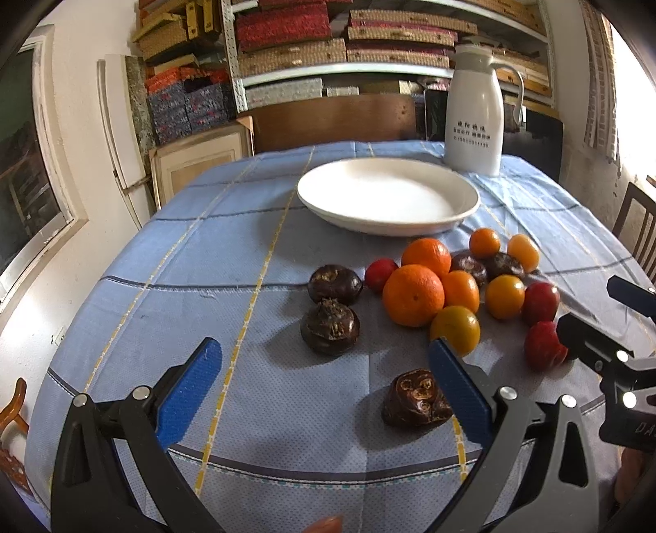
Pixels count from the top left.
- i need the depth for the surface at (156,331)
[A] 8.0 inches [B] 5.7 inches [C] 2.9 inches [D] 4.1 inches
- [A]
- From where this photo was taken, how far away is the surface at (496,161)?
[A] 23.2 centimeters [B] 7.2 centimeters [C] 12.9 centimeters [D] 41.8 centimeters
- [D]
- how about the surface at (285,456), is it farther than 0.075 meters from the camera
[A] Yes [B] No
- [A]
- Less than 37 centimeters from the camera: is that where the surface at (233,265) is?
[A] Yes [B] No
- [A]
